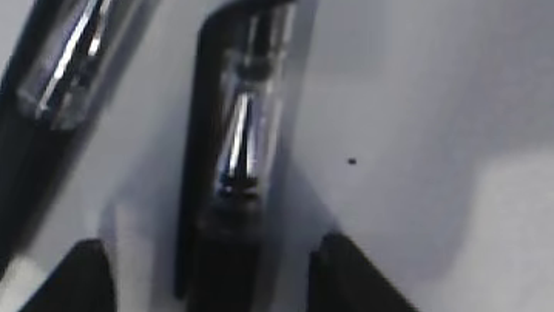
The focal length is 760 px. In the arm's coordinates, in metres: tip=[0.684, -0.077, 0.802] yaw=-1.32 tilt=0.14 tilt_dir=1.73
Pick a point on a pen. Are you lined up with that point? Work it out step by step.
Pen: at (235, 110)
Spot straight below the gripper: (206, 260)
Gap right in the picture ≈ 0.004 m
Gap up in the picture ≈ 0.029 m
Picture right, in the arm's axes = (cos(yaw), sin(yaw)) = (cos(-1.32), sin(-1.32)) = (0.248, -0.969)
Picture up, in the arm's axes = (-sin(yaw), cos(yaw)) = (0.969, 0.248)
Move = gap right * picture right + gap up * picture up = 0.004 * (0.248, -0.969) + 0.029 * (0.969, 0.248) = (0.029, 0.003) m
New position = tip + move = (0.684, -0.077) + (0.029, 0.003) = (0.713, -0.074) m
Length of the move = sqrt(0.029^2 + 0.003^2) = 0.029 m
Lined up (within 0.02 m)? 0.029 >= 0.02, so no
